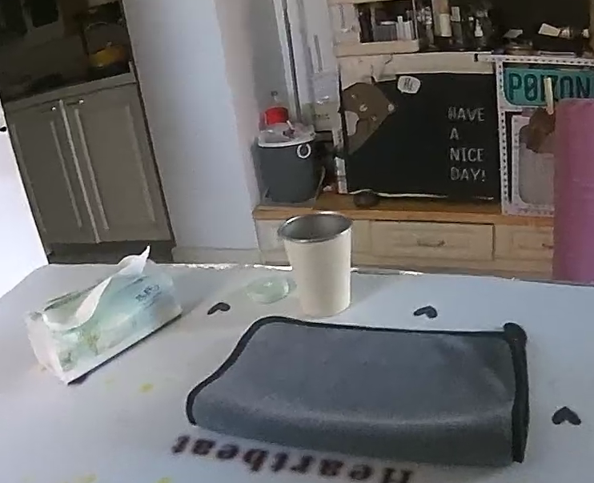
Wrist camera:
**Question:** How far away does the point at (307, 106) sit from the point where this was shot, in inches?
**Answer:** Somewhere near 107.9 inches.

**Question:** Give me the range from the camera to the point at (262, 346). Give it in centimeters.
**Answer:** Somewhere near 62.4 centimeters.

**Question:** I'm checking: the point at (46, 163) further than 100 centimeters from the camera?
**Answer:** Yes

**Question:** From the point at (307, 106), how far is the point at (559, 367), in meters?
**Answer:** Roughly 2.336 meters.

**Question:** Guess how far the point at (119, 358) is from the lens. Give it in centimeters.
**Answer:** About 67.4 centimeters from the camera.

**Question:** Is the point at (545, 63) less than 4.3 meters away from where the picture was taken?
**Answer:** Yes

